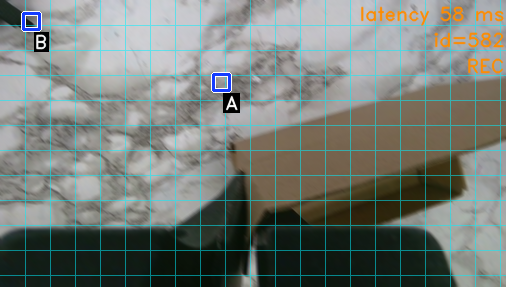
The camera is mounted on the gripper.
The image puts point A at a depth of 0.265m.
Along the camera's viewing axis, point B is 0.238m out.
